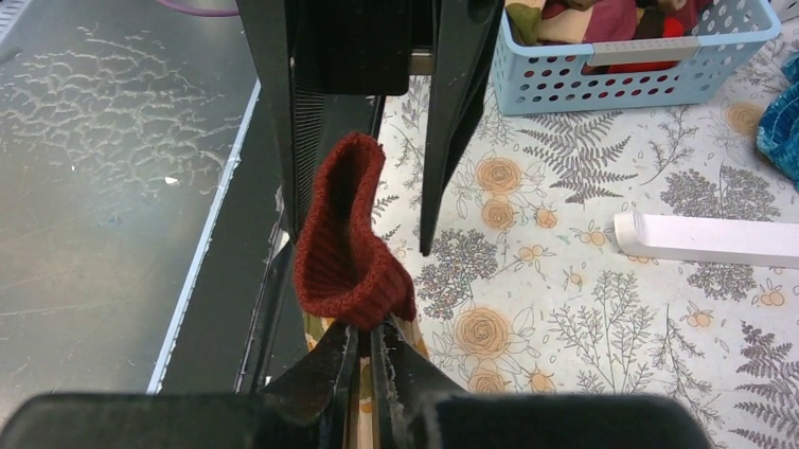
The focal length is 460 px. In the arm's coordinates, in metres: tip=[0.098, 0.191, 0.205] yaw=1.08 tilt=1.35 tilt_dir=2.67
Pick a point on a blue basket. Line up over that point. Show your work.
Blue basket: pixel (543, 85)
Where the gripper would land: (365, 315)
Gap right in the picture: about 0.141 m
Gap up in the picture: about 0.265 m
Picture right, in the arm's axes = (cos(yaw), sin(yaw)) = (cos(1.08), sin(1.08)) = (0.471, 0.882)
Picture up, in the arm's axes = (-sin(yaw), cos(yaw)) = (-0.882, 0.471)
Move = gap right * picture right + gap up * picture up = 0.141 * (0.471, 0.882) + 0.265 * (-0.882, 0.471) = (-0.167, 0.249) m
Goal = tip + move = (0.098, 0.191) + (-0.167, 0.249) = (-0.069, 0.440) m
Length of the move = sqrt((-0.167)^2 + 0.249^2) = 0.300 m
Lined up before the move (within 0.02 m)? 0.300 >= 0.02, so no
